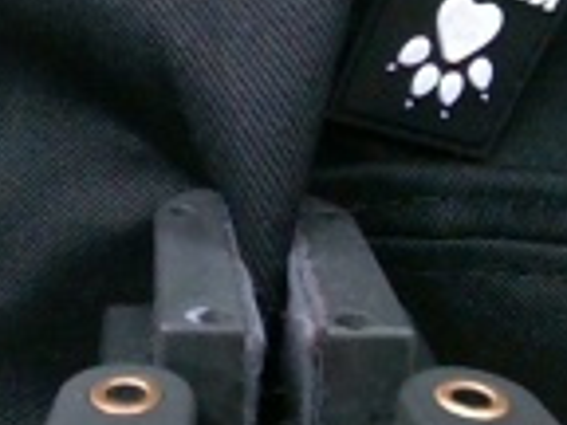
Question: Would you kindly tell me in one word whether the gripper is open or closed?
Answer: Open

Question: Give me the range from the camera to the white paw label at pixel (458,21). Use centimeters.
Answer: 10.2

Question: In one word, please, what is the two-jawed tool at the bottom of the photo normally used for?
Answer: Grasping

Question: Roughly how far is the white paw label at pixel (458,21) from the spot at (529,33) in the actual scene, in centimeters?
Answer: 1.0

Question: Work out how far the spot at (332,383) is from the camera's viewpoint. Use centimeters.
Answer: 7.5

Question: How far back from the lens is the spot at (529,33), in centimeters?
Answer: 10.6

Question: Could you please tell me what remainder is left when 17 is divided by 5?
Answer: The remainder is 2.

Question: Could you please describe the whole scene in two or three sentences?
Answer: Dark, woven fabric with folds and a stitched seam fills the view. A black patch with a white paw print, whose pad is heart-shaped, is at the top right. Two dark grey jaws and two rounded parts with copper-coloured rings are at the bottom.

